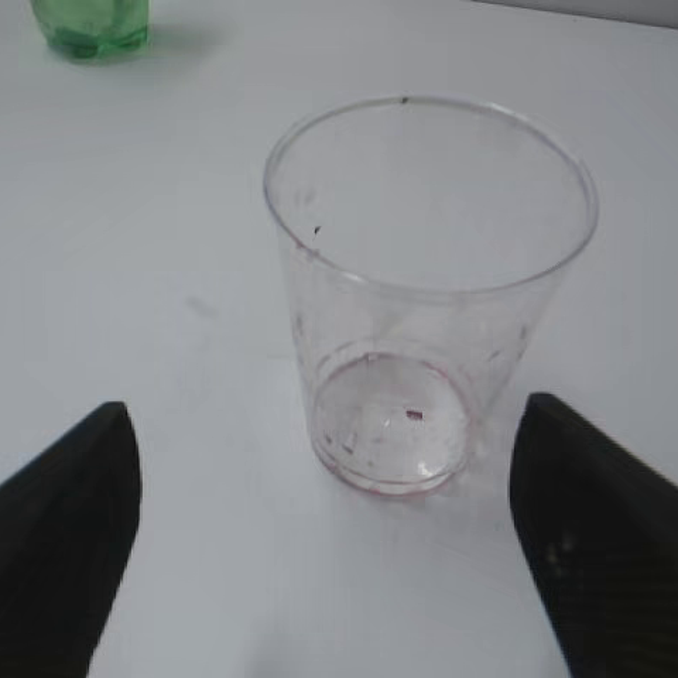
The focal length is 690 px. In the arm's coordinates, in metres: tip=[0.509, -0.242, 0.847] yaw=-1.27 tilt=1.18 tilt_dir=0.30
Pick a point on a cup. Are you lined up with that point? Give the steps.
Cup: at (427, 297)
Going straight down, the gripper lands at: (321, 622)
Gap right in the picture ~ 0.018 m
Gap up in the picture ~ 0.027 m
Picture right, in the arm's axes = (cos(yaw), sin(yaw)) = (cos(-1.27), sin(-1.27)) = (0.296, -0.955)
Picture up, in the arm's axes = (-sin(yaw), cos(yaw)) = (0.955, 0.296)
Move = gap right * picture right + gap up * picture up = 0.018 * (0.296, -0.955) + 0.027 * (0.955, 0.296) = (0.031, -0.009) m
Target = tip + move = (0.509, -0.242) + (0.031, -0.009) = (0.540, -0.251) m
Length of the move = sqrt(0.031**2 + (-0.009)**2) = 0.032 m
Lined up (within 0.02 m)? 0.032 >= 0.02, so no
